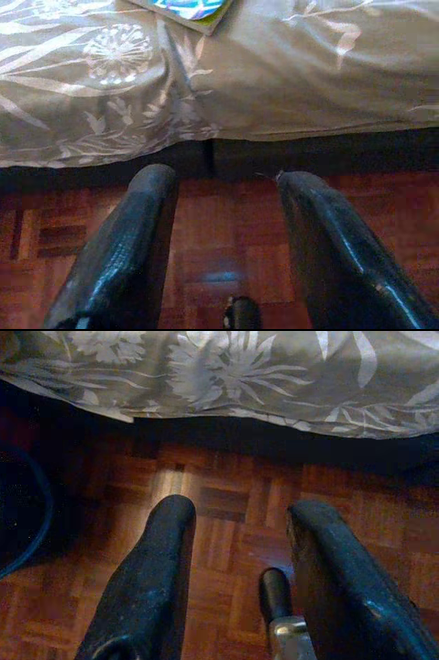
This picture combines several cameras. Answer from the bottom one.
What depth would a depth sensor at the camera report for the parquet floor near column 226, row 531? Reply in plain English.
The distance between the lens and the parquet floor near column 226, row 531 is 67.4 cm.
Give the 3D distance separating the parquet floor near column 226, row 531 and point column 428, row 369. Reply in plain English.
The parquet floor near column 226, row 531 and point column 428, row 369 sit about 49.0 cm from each other.
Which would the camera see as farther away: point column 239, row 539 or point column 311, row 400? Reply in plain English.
Measured from the camera, the farther of point column 239, row 539 and point column 311, row 400 is point column 239, row 539.
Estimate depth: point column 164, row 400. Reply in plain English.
The distance between the lens and point column 164, row 400 is 39.9 cm.
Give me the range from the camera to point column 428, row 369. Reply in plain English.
Along the camera's viewing axis, point column 428, row 369 is 27.8 cm out.
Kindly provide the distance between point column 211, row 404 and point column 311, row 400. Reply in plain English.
The direct distance between point column 211, row 404 and point column 311, row 400 works out to 13.2 cm.
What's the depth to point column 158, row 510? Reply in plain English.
Point column 158, row 510 lies at roughly 8.9 cm from the camera.
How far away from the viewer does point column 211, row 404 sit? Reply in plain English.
The estimated depth of point column 211, row 404 from the camera is 38.9 cm.
